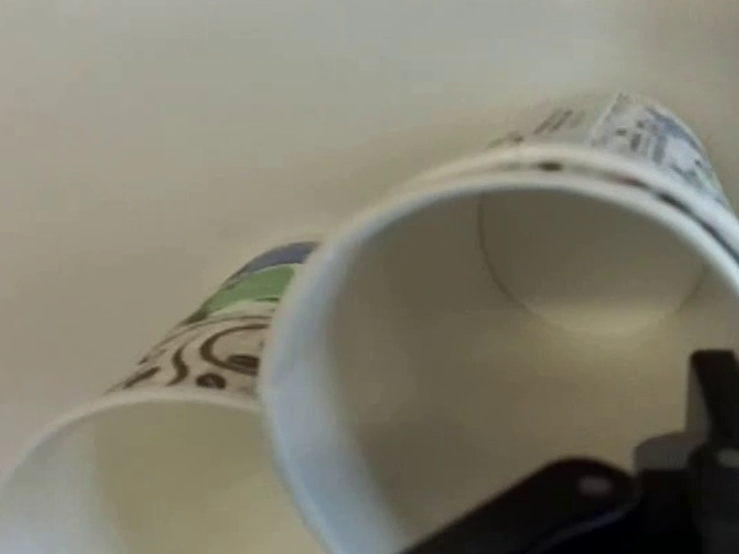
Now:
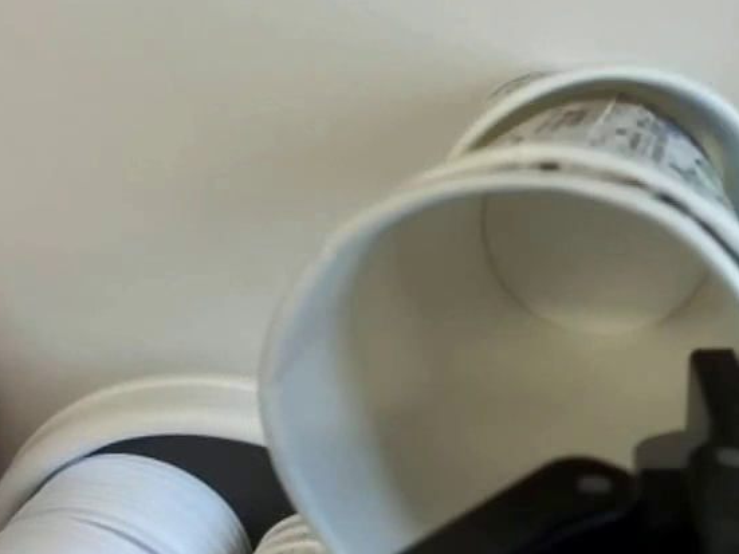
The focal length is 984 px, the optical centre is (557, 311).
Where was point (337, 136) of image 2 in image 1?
[77, 310]
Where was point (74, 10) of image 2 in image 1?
out of view
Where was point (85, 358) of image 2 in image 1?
out of view
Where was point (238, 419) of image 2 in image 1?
out of view
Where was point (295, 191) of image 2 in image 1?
[38, 372]
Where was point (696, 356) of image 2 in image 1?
on the gripper
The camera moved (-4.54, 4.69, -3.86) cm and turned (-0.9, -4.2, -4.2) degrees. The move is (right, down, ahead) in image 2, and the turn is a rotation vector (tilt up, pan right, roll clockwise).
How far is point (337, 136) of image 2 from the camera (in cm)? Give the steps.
Same point in image 1: (77, 310)
Lens distortion: small
Corrected for the turn = (77, 310) rotated by (0.9, 4.2, 4.2) degrees = (165, 263)
Shift in x = 165 - 337 = -172 px
Pixels from centre = 165 - 557 = -392 px
Depth = (focal length × move right - pixels from centre × move ahead) / shift = (984 × (-4.54) - (-392) × (-3.86)) / (-172) = (-4467.36 - 1513.12) / (-172) = -5980.48 / (-172) = 34.8 cm
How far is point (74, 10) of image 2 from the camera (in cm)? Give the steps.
Same point in image 1: out of view, so can't triangulate
Depth ≈ 33.8 cm
